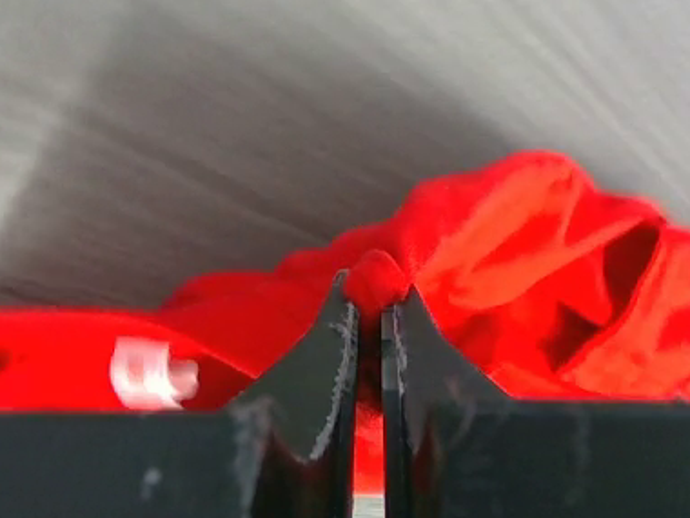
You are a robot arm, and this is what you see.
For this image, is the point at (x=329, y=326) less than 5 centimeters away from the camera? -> No.
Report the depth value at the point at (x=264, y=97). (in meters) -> 0.297 meters.
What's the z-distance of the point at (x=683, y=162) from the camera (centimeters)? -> 53.6 centimeters.
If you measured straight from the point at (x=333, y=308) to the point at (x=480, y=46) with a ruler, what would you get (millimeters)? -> 280 millimeters.
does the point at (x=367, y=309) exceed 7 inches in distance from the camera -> No.
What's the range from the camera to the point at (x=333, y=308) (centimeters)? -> 12.0 centimeters.
